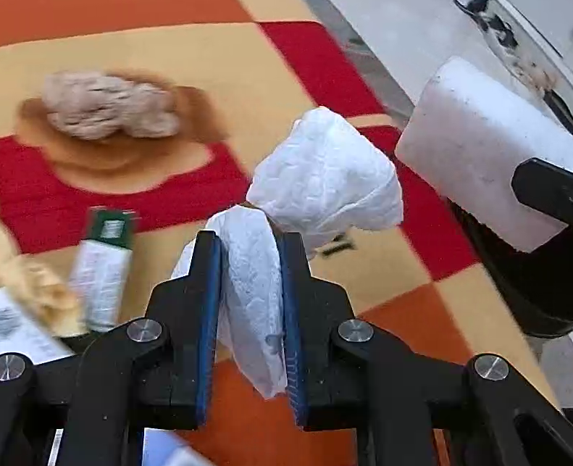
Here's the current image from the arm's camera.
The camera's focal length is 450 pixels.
* **pixel (237, 221) depth from viewpoint:** 11 cm
* **pixel (142, 117) distance from viewpoint:** 26 cm
* **distance pixel (321, 449) to pixel (279, 73):** 27 cm
* **camera range gap pixel (321, 449) over pixel (348, 138):** 9 cm
* **measured distance pixel (237, 221) to pixel (142, 117):** 17 cm
* **pixel (140, 358) ↔ pixel (519, 292) distance:** 31 cm
